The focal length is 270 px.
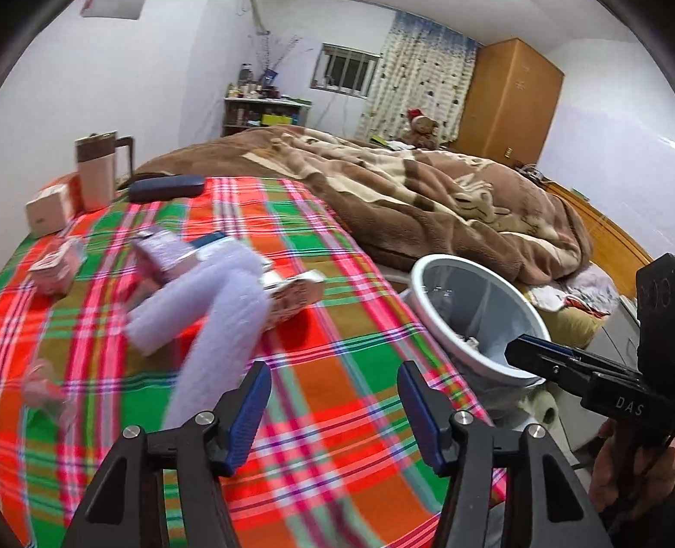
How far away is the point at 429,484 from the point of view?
0.133 metres

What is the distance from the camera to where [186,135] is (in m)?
1.487

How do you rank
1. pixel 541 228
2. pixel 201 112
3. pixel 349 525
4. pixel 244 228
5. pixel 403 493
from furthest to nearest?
pixel 201 112
pixel 541 228
pixel 244 228
pixel 403 493
pixel 349 525

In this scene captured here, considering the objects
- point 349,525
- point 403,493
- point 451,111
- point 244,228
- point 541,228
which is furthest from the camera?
point 451,111

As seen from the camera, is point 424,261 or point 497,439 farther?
point 424,261

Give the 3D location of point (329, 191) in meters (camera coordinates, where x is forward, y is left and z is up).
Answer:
(0.615, 0.019, 0.198)

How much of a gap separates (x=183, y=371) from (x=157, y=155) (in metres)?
1.699

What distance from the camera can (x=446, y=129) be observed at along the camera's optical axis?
2.206 meters

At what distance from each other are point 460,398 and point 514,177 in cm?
103.1

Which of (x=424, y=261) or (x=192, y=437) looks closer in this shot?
(x=192, y=437)

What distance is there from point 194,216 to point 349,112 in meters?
2.503

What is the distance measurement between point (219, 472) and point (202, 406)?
0.256 feet

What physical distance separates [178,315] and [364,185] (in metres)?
0.785

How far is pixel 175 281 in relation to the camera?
0.160 meters

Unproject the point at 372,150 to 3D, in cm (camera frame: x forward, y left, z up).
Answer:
(126.1, -17.9, 64.3)

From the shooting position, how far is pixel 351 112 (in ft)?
7.543

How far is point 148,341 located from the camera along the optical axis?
0.142 meters

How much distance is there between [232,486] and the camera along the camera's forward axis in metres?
0.110

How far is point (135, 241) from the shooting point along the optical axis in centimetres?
18.9

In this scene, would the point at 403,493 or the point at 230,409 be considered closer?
the point at 230,409

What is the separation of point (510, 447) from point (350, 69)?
292.3 centimetres

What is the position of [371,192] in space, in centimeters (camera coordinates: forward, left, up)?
(78.8, -10.4, 25.2)

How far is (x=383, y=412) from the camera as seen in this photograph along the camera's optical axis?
178 millimetres
